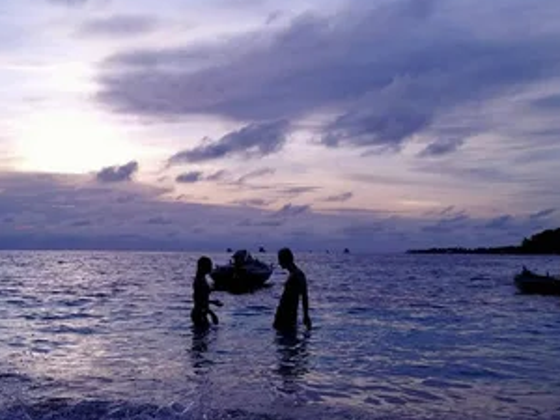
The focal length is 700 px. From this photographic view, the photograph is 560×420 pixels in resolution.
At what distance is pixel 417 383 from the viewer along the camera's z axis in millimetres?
12166

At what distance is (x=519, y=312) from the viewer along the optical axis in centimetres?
2799

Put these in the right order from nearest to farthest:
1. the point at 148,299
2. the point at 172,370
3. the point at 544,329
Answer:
the point at 172,370 → the point at 544,329 → the point at 148,299

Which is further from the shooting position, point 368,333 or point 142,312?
point 142,312

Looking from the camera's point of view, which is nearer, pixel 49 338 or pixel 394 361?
pixel 394 361

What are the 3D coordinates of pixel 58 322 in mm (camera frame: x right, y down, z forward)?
(-6972, 3533, 21557)

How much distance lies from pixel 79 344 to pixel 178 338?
7.82 feet

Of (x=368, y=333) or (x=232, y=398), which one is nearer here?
(x=232, y=398)

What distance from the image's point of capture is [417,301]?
3406 cm

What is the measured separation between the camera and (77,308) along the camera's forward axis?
2672 cm

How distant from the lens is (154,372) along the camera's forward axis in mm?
12460

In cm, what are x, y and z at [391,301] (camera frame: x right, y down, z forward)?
(528, 439, 3377)

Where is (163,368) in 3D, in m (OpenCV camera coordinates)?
(-2.17, 2.95, 12.83)

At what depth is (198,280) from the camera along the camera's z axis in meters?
17.9

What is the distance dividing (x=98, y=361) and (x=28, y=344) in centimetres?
348

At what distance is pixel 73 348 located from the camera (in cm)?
1573

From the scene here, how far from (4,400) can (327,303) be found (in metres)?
22.8

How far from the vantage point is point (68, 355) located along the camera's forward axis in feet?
47.8

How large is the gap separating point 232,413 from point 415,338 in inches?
406

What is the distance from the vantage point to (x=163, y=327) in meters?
19.6

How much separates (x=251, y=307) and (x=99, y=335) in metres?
11.2

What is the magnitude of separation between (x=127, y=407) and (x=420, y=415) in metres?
4.05

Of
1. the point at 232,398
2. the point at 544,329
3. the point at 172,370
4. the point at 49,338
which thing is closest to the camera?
the point at 232,398
